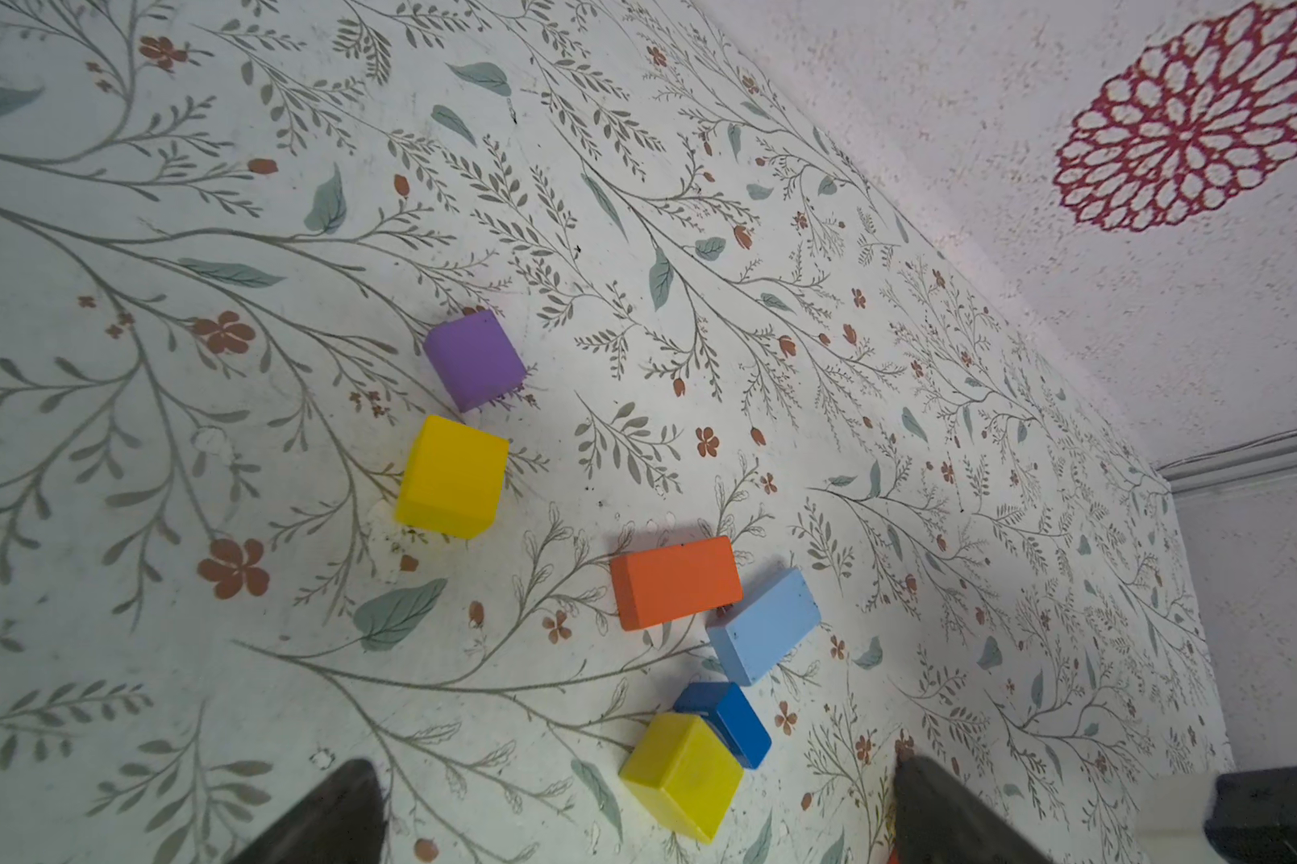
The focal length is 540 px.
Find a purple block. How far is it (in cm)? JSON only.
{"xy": [471, 354], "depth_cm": 21.7}
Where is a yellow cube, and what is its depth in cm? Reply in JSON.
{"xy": [681, 774], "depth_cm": 19.9}
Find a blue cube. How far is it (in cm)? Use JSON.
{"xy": [713, 699], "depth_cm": 22.2}
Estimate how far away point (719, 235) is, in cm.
34.7
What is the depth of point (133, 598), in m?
0.156
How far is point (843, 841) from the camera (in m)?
0.268
